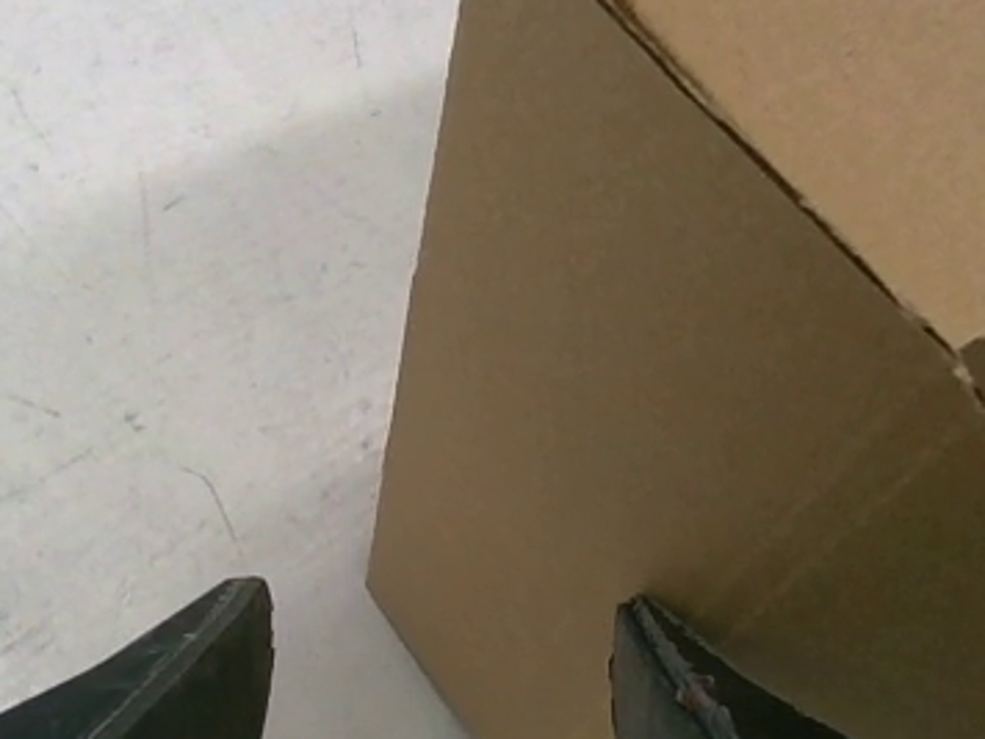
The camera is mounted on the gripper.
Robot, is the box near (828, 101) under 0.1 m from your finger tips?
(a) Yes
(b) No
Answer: a
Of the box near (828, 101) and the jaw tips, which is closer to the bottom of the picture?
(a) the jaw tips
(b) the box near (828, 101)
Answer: a
